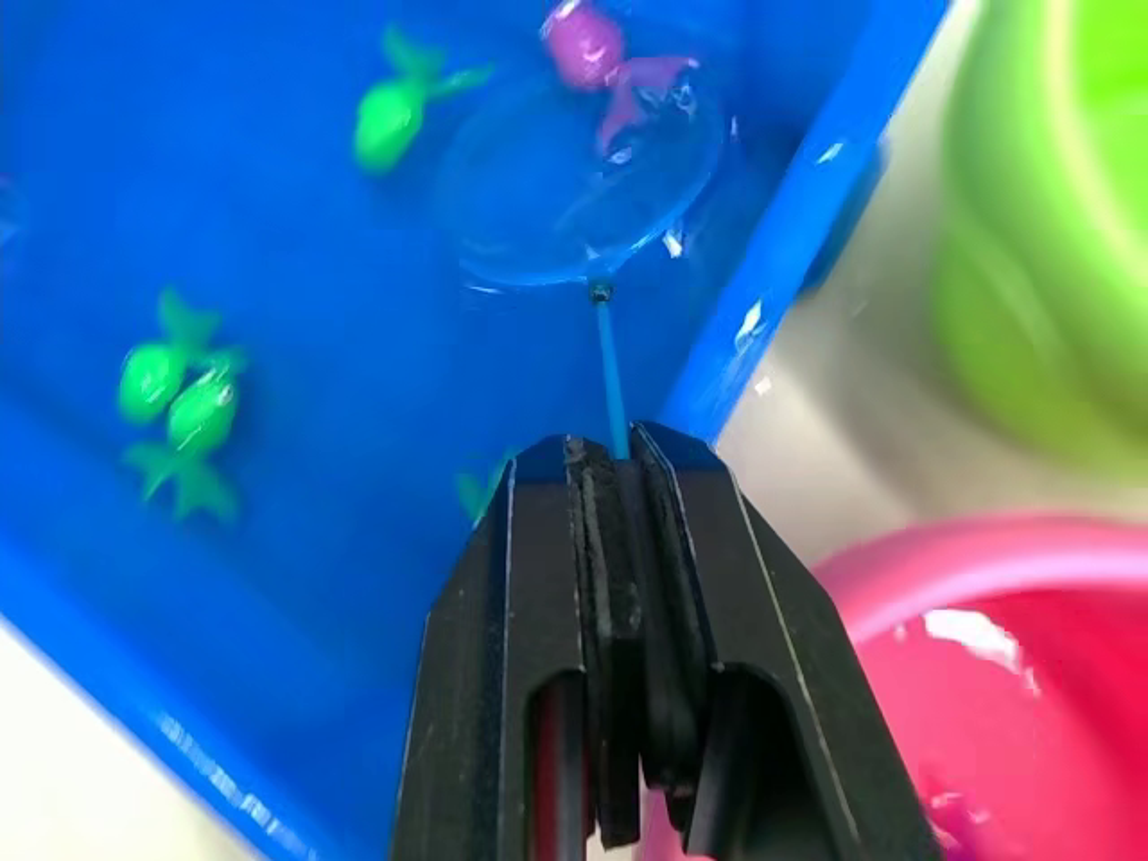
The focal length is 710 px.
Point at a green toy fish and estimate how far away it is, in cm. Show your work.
Position in the image: (391, 106)
Endpoints: (393, 165), (439, 50)
Size in pixels = sqrt((439 - 393)^2 + (165 - 50)^2) = 124 px
Actual size: about 3.3 cm
Distance = focal length * actual size / size in pixels = 710 * 3.3 / 124 = 18.9 cm
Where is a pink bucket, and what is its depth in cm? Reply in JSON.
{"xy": [998, 628], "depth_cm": 15.1}
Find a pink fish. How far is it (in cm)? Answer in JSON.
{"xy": [583, 40], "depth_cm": 16.8}
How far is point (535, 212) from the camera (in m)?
0.171
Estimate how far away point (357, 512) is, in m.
0.173
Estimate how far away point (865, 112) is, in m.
0.105
